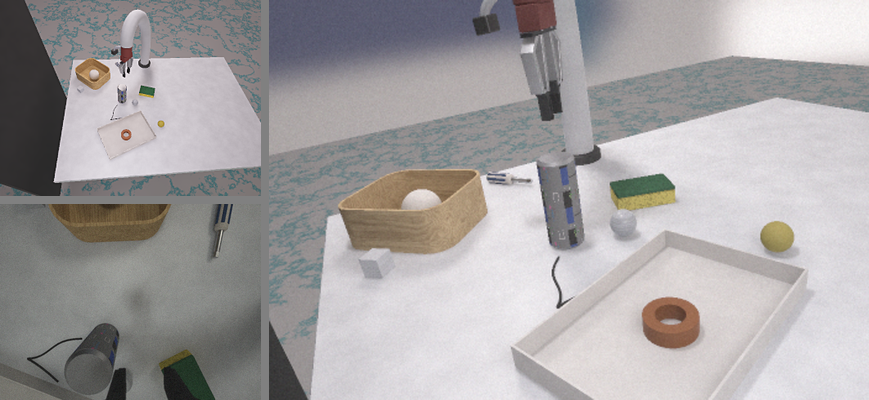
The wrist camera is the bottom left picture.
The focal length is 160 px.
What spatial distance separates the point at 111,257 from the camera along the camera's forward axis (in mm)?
289

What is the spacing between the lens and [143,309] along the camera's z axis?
0.298 metres

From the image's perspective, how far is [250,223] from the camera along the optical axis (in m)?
0.286

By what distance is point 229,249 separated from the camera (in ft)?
0.952

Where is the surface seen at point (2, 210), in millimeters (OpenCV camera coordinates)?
(-229, -163, 280)

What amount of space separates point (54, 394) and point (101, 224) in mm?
301

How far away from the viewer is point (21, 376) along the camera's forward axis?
0.295 meters

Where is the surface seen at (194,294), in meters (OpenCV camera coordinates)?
(0.120, -0.015, 0.297)

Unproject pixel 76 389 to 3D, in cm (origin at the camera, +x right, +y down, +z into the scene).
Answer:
(-5.9, 9.5, 17.0)

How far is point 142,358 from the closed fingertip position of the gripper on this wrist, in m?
0.188

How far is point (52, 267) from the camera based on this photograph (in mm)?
289

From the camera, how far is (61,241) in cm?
28.6

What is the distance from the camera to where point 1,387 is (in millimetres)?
305

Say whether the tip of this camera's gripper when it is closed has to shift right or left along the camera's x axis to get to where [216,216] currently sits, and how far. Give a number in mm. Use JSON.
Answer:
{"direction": "right", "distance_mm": 144}

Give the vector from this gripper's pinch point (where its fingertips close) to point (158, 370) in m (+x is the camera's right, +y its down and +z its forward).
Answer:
(0.043, 0.074, 0.184)

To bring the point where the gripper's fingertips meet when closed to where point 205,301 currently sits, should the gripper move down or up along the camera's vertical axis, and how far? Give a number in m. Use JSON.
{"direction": "up", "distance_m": 0.061}

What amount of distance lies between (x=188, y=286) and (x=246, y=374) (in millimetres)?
210

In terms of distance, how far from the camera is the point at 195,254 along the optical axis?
11.43 inches

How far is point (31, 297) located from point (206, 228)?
1.141 ft

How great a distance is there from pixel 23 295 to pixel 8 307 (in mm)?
37

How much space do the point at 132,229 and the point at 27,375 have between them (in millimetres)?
327

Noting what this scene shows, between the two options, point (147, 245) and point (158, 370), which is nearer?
point (147, 245)

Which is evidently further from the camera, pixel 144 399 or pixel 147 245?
pixel 144 399

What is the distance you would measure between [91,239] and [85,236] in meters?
0.020
